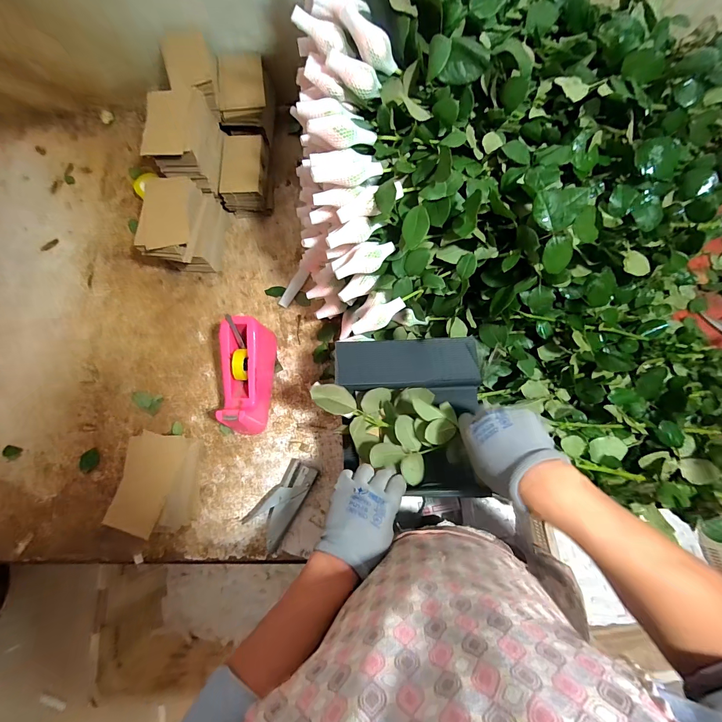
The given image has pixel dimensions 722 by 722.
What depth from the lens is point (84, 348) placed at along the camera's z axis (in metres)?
0.69

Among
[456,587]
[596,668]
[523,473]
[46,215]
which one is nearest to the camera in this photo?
[596,668]

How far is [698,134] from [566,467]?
54.5 centimetres

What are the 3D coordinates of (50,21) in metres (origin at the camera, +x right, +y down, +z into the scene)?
(-0.608, -0.666, 0.670)

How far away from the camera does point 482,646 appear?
0.22m

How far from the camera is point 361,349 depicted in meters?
0.51

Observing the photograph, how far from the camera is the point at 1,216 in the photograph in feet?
2.55

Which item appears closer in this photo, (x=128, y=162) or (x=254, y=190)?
(x=254, y=190)

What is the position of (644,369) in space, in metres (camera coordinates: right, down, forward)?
(0.542, 0.016, 0.655)

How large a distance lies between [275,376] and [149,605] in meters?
0.99

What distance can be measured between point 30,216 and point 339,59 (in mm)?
809

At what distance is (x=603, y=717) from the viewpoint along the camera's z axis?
0.18 meters

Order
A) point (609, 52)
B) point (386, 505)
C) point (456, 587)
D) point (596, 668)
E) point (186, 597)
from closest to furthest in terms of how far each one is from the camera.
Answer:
point (596, 668) < point (456, 587) < point (386, 505) < point (609, 52) < point (186, 597)

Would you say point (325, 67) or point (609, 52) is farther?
point (609, 52)

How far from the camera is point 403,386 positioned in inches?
20.06

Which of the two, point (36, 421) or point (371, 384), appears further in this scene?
point (36, 421)

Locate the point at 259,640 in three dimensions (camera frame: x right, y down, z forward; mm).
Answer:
(-101, 277, 339)

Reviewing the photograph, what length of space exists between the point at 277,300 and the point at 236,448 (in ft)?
1.00

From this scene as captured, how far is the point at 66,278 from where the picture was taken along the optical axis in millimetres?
732

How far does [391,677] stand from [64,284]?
0.90 meters

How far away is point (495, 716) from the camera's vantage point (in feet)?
0.59

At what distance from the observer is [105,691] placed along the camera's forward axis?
878 mm

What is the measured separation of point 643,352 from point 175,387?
0.86 meters
